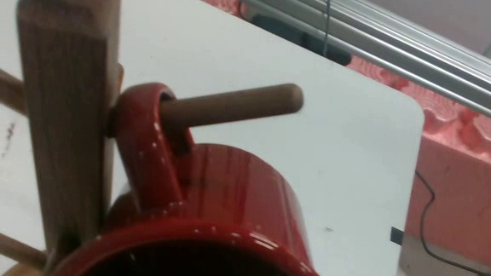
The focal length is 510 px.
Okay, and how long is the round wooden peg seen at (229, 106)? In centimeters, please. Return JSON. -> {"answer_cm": 4.3}
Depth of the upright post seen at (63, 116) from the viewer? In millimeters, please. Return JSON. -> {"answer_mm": 151}
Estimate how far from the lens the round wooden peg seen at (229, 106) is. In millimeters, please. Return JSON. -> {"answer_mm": 154}
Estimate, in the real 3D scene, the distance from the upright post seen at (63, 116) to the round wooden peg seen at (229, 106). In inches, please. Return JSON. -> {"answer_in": 1.9}
